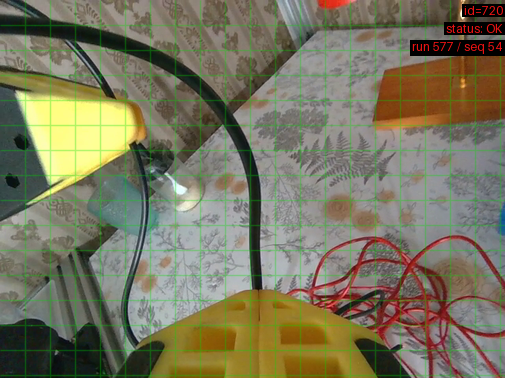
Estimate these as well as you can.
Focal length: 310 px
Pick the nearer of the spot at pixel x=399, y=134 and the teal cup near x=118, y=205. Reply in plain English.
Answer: Weighing the spot at pixel x=399, y=134 against the teal cup near x=118, y=205 for camera distance, the nearer is the spot at pixel x=399, y=134.
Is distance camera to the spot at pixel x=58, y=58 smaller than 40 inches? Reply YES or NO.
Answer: YES
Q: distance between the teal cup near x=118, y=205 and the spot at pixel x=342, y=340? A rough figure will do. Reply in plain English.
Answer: Measured in 3D, the distance from the teal cup near x=118, y=205 to the spot at pixel x=342, y=340 is 19 inches.
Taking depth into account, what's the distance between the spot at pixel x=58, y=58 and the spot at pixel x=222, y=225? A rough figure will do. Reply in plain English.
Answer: Taking depth into account, the spot at pixel x=58, y=58 and the spot at pixel x=222, y=225 are 16 inches apart.
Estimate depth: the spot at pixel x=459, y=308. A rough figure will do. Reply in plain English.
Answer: Seen from the camera, the spot at pixel x=459, y=308 lies at a depth of 10 inches.
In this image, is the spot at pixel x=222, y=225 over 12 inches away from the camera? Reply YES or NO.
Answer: YES
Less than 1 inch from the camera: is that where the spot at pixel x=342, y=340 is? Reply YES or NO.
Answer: NO
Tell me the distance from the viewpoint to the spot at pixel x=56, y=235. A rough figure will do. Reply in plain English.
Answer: In this image, the depth of the spot at pixel x=56, y=235 is roughly 24 inches.
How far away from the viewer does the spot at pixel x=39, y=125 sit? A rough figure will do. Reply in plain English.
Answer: Measured from the camera, the spot at pixel x=39, y=125 is 4 inches away.
